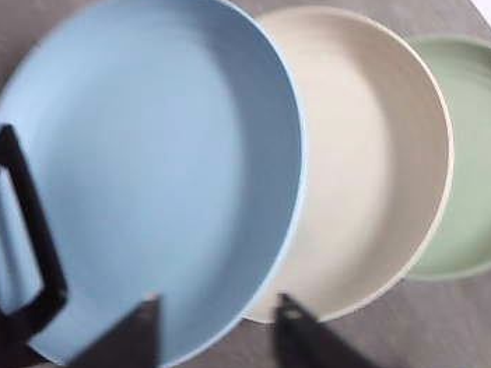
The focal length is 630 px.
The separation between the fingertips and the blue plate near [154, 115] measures 23.0 cm.
